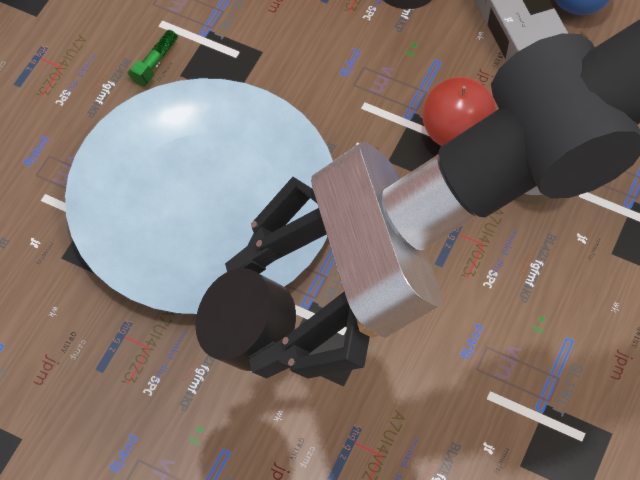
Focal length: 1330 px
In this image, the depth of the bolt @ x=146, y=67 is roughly 111.3 cm.
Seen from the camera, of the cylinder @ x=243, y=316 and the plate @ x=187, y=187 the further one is the plate.
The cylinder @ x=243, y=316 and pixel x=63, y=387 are 24.6 cm apart.
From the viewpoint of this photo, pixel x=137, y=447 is 97.5 cm away.
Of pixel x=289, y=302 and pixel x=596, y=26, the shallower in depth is pixel x=289, y=302.
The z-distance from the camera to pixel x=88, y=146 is 107.9 cm.
